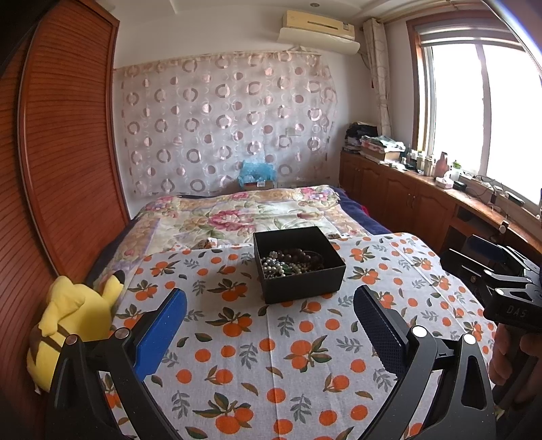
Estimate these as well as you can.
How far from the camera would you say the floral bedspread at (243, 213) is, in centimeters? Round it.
125

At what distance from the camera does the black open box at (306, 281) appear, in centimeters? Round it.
29

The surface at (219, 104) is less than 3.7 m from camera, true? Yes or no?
Yes.

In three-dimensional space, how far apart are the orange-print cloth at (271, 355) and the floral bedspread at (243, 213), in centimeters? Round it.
107

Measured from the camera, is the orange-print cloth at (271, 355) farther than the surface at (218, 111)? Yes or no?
No.

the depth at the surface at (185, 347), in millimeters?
234

